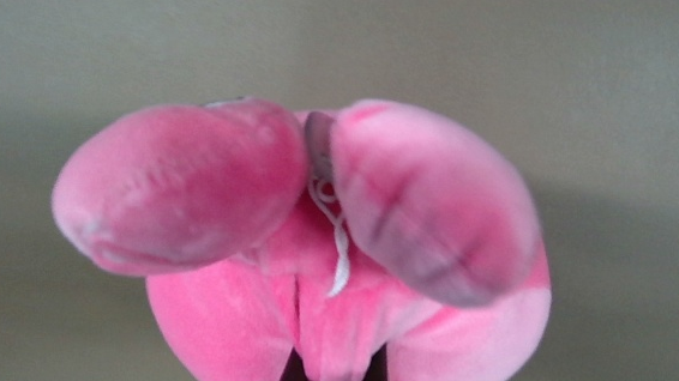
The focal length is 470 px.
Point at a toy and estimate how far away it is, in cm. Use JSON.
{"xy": [331, 235], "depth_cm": 15.6}
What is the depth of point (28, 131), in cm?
27.6
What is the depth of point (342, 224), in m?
0.156
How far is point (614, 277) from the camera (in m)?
0.288
